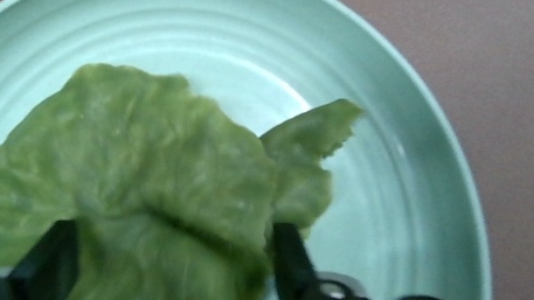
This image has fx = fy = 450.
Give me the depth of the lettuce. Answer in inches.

The lettuce sits about 5.9 inches away.

